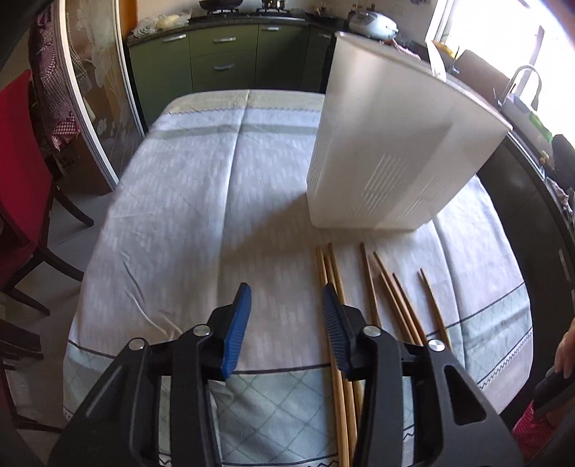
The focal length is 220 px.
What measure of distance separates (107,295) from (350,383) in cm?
21.7

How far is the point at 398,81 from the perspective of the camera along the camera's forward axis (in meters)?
0.08

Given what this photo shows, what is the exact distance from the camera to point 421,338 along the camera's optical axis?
15.5cm

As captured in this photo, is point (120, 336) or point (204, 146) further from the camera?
point (204, 146)

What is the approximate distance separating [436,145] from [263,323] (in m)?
0.17

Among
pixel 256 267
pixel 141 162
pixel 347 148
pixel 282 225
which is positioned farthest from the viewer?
pixel 141 162

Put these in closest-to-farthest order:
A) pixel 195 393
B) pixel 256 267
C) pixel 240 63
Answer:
pixel 195 393 → pixel 256 267 → pixel 240 63

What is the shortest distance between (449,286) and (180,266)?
26.8 cm

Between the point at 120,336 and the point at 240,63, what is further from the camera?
the point at 240,63

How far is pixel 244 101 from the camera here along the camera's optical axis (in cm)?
32.1

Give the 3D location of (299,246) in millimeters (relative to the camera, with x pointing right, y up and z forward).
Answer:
(12, -10, 193)

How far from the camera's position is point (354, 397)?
0.425ft

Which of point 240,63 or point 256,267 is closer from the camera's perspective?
point 256,267

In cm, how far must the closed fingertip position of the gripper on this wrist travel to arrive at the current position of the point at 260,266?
5.4

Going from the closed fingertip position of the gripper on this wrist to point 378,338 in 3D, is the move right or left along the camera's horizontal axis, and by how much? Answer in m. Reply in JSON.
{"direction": "right", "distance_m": 0.034}

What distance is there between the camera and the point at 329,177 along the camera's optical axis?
14.6 cm

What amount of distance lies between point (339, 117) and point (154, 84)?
5.316 ft

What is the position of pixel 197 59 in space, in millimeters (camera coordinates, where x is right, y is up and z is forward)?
(-587, 1169, 1036)

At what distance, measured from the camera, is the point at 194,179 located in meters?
0.22

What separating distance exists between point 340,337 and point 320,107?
365mm

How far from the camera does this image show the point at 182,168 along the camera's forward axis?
0.23m

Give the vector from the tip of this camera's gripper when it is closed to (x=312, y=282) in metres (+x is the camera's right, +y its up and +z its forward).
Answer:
(0.022, -0.004, 0.047)

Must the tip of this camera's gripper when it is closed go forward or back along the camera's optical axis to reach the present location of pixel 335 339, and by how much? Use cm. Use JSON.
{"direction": "back", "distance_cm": 4.4}

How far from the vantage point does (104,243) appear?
0.17m

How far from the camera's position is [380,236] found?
8.20 inches

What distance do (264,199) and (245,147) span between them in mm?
87

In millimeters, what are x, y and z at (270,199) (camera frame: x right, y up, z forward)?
(-15, 36, 216)
